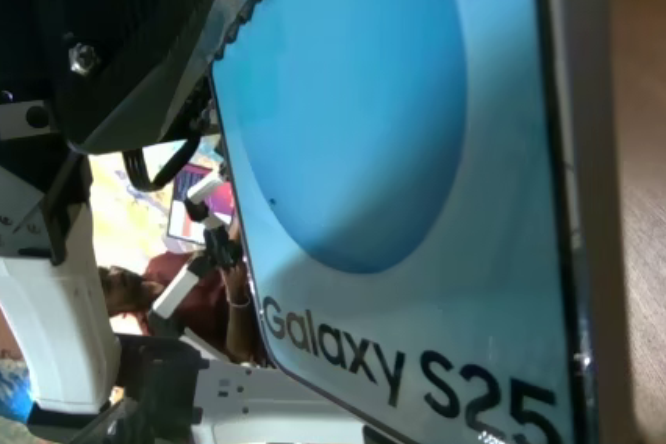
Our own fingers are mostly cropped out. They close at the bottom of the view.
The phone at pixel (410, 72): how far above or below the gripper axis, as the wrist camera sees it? 2.6 inches up
